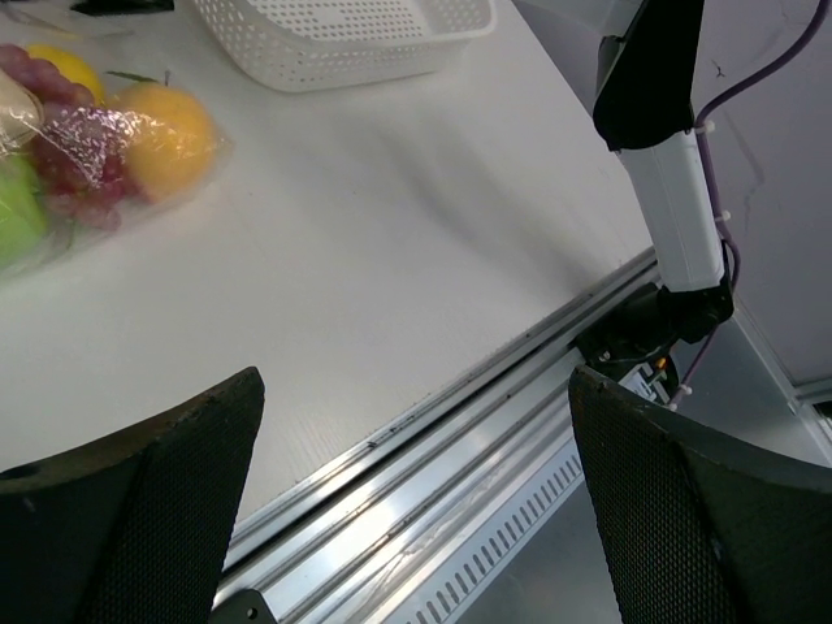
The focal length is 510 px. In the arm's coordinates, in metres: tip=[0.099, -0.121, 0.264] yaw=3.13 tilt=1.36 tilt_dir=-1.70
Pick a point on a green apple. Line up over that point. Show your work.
Green apple: at (24, 224)
Spot straight below the gripper: (240, 483)
Offset right in the image ~ -0.158 m
Offset up in the image ~ 0.133 m
Image right, in the arm's axes = (cos(yaw), sin(yaw)) = (cos(3.13), sin(3.13)) = (-1.000, 0.012)
Image up, in the arm's axes = (-sin(yaw), cos(yaw)) = (-0.012, -1.000)
Move = offset right * image right + offset up * image up = -0.158 * (-1.000, 0.012) + 0.133 * (-0.012, -1.000) = (0.156, -0.135) m
New position = tip + move = (0.099, -0.121) + (0.156, -0.135) = (0.255, -0.256) m
Distance to move = sqrt(0.156**2 + (-0.135)**2) = 0.206 m
Lined up to begin with (within 0.02 m)? 0.206 >= 0.02, so no
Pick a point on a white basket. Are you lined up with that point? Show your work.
White basket: at (290, 44)
Spot straight below the gripper: (240, 483)
Offset right in the image ~ -0.026 m, ignoring height (the point only appears right of the landing spot because of the viewpoint)
Offset up in the image ~ 0.351 m
Image right, in the arm's axes = (cos(yaw), sin(yaw)) = (cos(3.13), sin(3.13)) = (-1.000, 0.012)
Image up, in the arm's axes = (-sin(yaw), cos(yaw)) = (-0.012, -1.000)
Move = offset right * image right + offset up * image up = -0.026 * (-1.000, 0.012) + 0.351 * (-0.012, -1.000) = (0.022, -0.351) m
New position = tip + move = (0.099, -0.121) + (0.022, -0.351) = (0.121, -0.472) m
Distance to move = sqrt(0.022**2 + (-0.351)**2) = 0.352 m
Lined up (within 0.02 m)? 0.352 >= 0.02, so no
